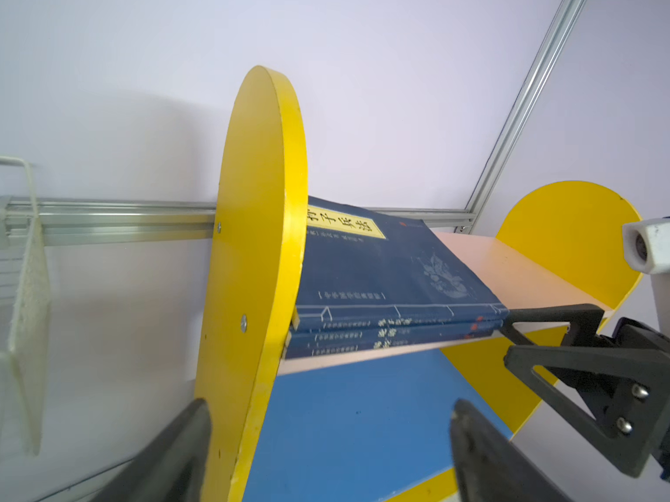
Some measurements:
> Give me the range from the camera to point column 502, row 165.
69.7 centimeters from the camera.
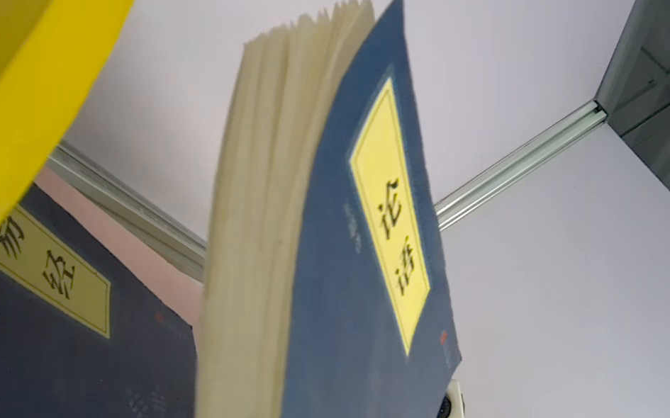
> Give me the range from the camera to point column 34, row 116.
7.5 centimeters from the camera.
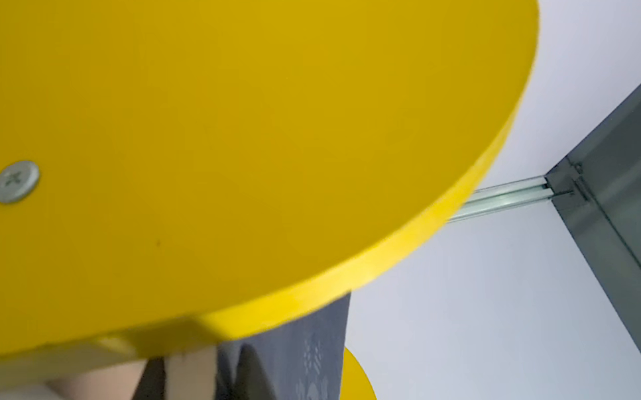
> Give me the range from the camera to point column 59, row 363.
7.3 centimeters from the camera.
